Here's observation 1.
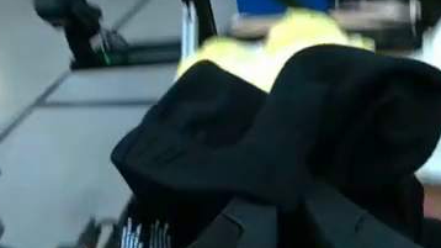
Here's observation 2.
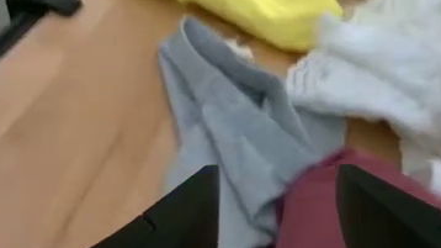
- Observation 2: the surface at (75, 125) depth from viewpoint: 1 ft
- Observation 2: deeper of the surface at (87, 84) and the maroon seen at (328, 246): The surface at (87, 84)
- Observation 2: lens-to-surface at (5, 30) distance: 1 ft
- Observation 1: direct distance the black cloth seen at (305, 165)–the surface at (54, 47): 11 ft
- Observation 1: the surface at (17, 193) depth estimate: 6 ft
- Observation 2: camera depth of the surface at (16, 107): 1 ft
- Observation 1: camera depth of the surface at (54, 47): 11 ft
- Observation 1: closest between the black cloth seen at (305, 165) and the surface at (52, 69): The black cloth seen at (305, 165)
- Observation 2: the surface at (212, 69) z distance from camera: 1 ft
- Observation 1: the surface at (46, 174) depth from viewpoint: 6 ft
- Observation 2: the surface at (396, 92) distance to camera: 1 ft
